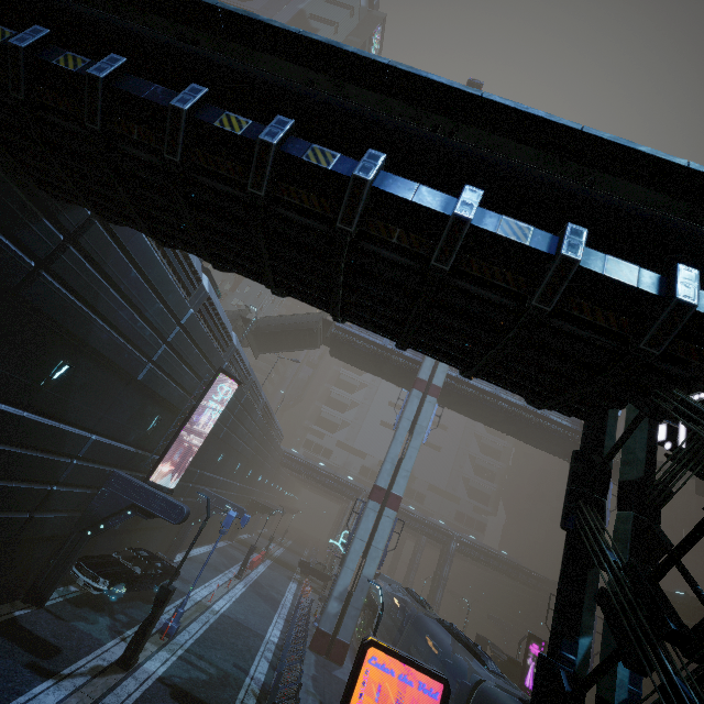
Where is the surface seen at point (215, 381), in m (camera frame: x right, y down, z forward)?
(-7.42, 1.58, 19.06)

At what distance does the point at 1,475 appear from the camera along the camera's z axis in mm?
9922

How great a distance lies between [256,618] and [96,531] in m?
13.0

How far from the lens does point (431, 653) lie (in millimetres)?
15133

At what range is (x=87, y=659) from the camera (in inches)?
452

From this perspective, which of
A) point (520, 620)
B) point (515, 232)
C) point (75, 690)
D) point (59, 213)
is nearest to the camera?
point (515, 232)

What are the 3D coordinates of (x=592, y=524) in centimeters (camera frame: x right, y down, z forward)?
(346, 248, 506)

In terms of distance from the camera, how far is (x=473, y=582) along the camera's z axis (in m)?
65.6

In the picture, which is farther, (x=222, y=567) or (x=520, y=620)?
(x=520, y=620)

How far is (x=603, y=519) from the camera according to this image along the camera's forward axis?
5.45 m

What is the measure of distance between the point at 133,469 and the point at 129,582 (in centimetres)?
457

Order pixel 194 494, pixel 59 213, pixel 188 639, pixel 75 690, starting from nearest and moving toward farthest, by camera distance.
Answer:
pixel 59 213
pixel 75 690
pixel 188 639
pixel 194 494

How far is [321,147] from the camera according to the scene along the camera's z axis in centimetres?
471

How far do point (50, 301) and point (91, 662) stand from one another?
11627 mm

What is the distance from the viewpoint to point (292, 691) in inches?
556

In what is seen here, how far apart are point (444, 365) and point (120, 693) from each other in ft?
83.6

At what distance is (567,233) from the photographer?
13.9 ft

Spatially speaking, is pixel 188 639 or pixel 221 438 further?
pixel 221 438

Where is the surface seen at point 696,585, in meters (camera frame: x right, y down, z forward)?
(4.39, 2.98, 4.48)

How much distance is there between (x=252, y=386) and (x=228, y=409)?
3988 mm

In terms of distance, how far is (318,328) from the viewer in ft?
106

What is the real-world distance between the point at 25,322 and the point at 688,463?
46.2 ft

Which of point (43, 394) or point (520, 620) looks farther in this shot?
point (520, 620)
